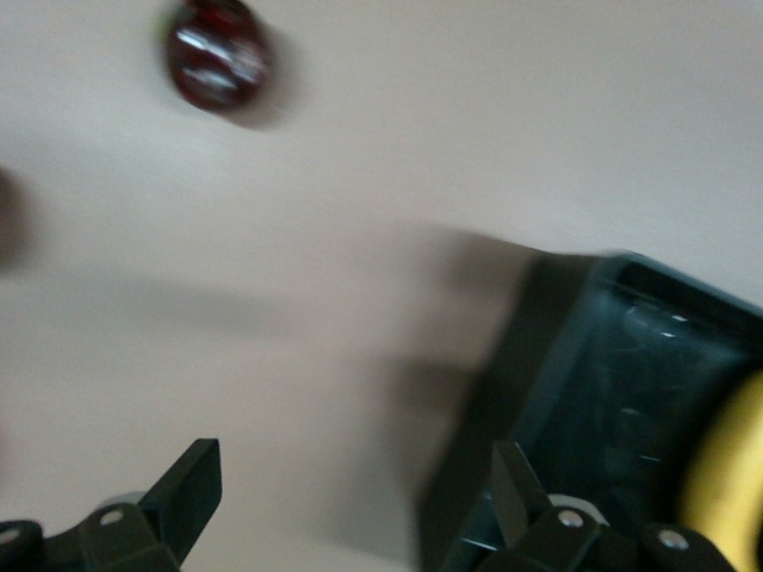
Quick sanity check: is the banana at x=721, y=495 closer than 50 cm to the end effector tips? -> yep
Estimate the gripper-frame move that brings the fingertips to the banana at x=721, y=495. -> 24.1 cm to the right, then 9.1 cm down, then 14.3 cm forward
